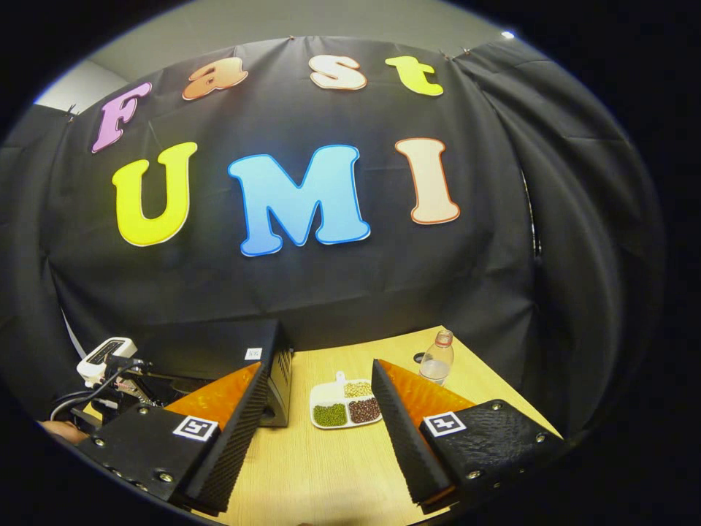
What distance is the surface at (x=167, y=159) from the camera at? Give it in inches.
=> 17.7 in
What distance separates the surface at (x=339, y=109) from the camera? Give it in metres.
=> 0.561 m
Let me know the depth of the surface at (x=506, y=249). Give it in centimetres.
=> 75.4 cm
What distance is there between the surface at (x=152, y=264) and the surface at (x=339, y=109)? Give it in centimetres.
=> 75.3 cm
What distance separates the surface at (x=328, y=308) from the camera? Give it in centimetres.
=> 64.7 cm
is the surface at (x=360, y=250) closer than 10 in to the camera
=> no
